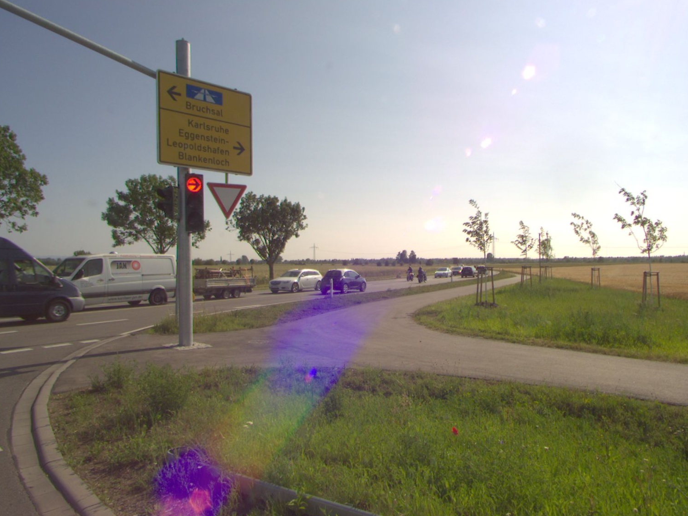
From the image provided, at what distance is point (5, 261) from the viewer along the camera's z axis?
1450 cm

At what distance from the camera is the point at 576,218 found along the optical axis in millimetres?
36448

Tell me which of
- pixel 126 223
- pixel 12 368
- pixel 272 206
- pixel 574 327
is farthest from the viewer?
pixel 272 206

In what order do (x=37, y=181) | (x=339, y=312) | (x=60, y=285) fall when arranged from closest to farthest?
(x=60, y=285) → (x=339, y=312) → (x=37, y=181)

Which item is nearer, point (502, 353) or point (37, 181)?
point (502, 353)

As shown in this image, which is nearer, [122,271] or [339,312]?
[339,312]

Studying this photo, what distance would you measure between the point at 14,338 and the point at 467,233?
674 inches

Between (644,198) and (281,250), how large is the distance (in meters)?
38.4

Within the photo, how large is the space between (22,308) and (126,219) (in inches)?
1067

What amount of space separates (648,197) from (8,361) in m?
24.1

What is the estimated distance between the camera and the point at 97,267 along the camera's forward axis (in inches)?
775

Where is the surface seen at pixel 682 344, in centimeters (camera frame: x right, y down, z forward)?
(842, 206, 1067)

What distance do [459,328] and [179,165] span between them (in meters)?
8.72

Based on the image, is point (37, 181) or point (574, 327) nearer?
point (574, 327)

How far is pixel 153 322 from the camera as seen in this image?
536 inches

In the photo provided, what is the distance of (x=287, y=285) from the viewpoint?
2913cm

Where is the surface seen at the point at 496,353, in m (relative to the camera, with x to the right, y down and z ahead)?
(3.25, 1.95, 9.33)

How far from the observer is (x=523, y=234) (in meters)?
32.2

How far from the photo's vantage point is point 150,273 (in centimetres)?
2074

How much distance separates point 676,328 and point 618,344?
5.43m

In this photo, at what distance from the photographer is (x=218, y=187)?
32.2 feet

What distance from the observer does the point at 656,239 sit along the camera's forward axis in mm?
20687

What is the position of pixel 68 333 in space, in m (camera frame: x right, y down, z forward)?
(-6.67, 1.77, 11.28)
